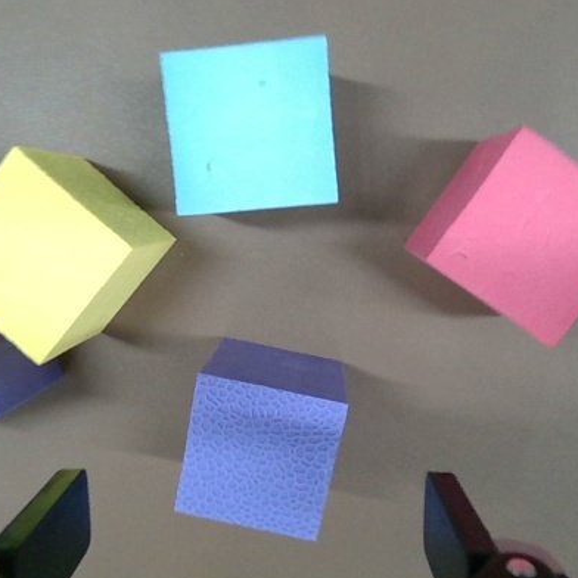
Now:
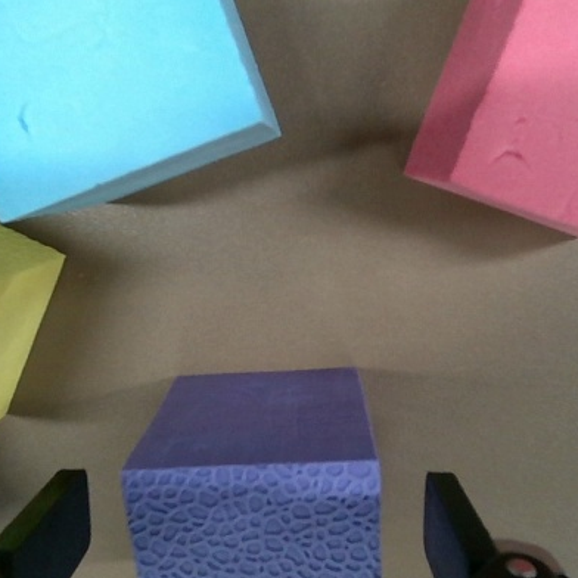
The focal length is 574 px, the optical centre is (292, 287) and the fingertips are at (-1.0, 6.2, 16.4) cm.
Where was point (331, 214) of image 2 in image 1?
[352, 259]
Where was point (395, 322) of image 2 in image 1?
[375, 338]
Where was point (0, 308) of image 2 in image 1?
[141, 262]
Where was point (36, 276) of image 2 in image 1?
[161, 248]
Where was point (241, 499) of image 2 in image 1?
[263, 407]
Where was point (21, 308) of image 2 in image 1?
[145, 265]
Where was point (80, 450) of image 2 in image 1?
[143, 368]
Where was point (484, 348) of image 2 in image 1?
[426, 370]
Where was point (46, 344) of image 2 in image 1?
[142, 293]
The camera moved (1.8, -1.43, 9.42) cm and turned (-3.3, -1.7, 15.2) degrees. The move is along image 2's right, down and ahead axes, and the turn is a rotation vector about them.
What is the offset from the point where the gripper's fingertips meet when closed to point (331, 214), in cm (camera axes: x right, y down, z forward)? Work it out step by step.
In image 1: (352, 259)
Lens distortion: small
Corrected for the turn = (352, 259) rotated by (3.3, 1.7, -15.2) degrees = (356, 209)
Parallax in x = 356 - 331 = 25 px
Pixels from centre = 356 - 292 = 64 px
Depth = (focal length * move right - pixels from centre * move ahead) / parallax = (574 * 1.8 - 64 * 9.42) / 25 = (1033.2 - 602.88) / 25 = 430.32 / 25 = 17.2 cm
Right of the camera = (x - centre x) * depth / focal length = (331 - 292) * 17.2 / 574 = 1.2 cm
Down from the camera = (y - centre y) * depth / focal length = (214 - 287) * 17.2 / 574 = -2.2 cm
Offset = (right, down, depth) - fingertips = (1.2, -2.2, 17.2) - (-1.0, 6.2, 16.4) = (2.2, -8.4, 0.8) cm
Between the fingers? no
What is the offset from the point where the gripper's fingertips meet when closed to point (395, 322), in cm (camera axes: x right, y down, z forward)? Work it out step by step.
In image 1: (375, 338)
Lens distortion: small
Corrected for the turn = (375, 338) rotated by (3.3, 1.7, -15.2) degrees = (398, 280)
Parallax in y = 280 - 322 = -42 px
Pixels from centre = 280 - 287 = -7 px
Depth = (focal length * move down - pixels from centre * move ahead) / parallax = (574 * (-1.43) - (-7) * 9.42) / (-42) = (-820.82 - (-65.94)) / (-42) = -754.88 / (-42) = 18.0 cm
Right of the camera = (x - centre x) * depth / focal length = (395 - 292) * 18.0 / 574 = 3.2 cm
Down from the camera = (y - centre y) * depth / focal length = (322 - 287) * 18.0 / 574 = 1.1 cm
Offset = (right, down, depth) - fingertips = (3.2, 1.1, 18.0) - (-1.0, 6.2, 16.4) = (4.2, -5.1, 1.6) cm
Between the fingers? no
